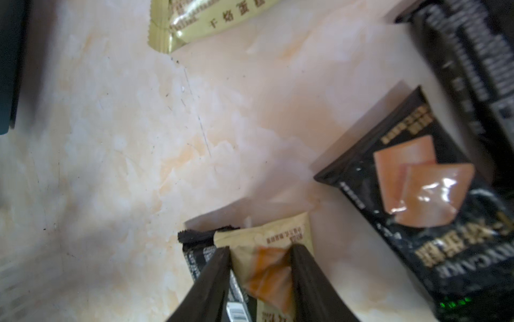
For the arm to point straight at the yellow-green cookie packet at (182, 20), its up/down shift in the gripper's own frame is 10 cm up.
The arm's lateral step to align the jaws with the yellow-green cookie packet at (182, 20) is 4 cm to the left.
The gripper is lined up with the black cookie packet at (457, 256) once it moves 7 cm to the right and 3 cm up.
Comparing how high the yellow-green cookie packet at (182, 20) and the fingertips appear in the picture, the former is higher.
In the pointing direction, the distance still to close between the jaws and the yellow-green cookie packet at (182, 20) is 4 cm.
